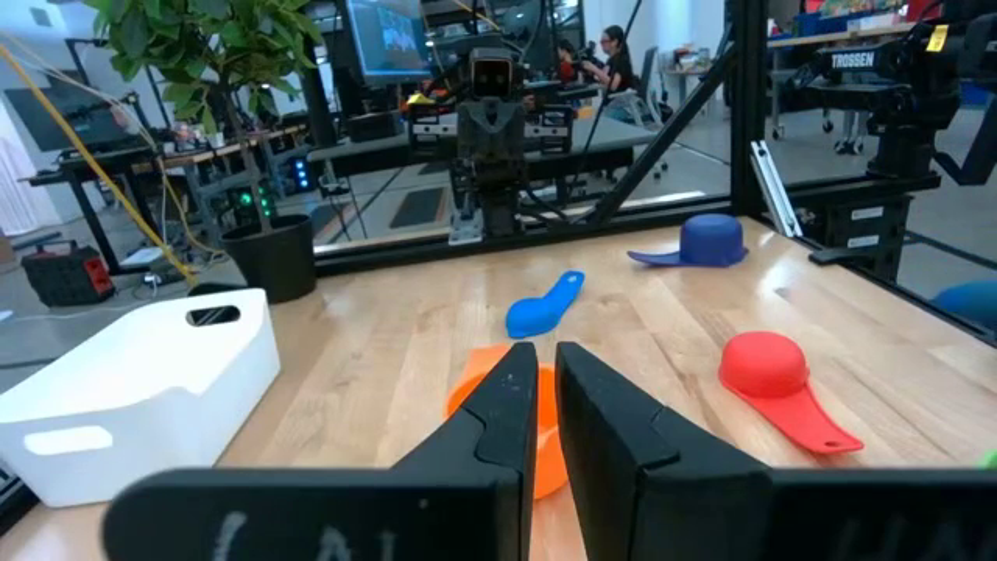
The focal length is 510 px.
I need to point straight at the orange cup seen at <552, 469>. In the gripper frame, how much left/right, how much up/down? In gripper coordinates, pointing the fingers straight at the orange cup seen at <552, 469> calls for a shift of 2.0 cm to the right and 16.1 cm down.
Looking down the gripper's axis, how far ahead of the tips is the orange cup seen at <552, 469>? Roughly 16.1 cm ahead of the tips.
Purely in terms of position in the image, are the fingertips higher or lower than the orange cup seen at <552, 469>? In the image, the fingertips appear higher than the orange cup seen at <552, 469>.
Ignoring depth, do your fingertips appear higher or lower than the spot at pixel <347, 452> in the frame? The fingertips are higher in the frame.
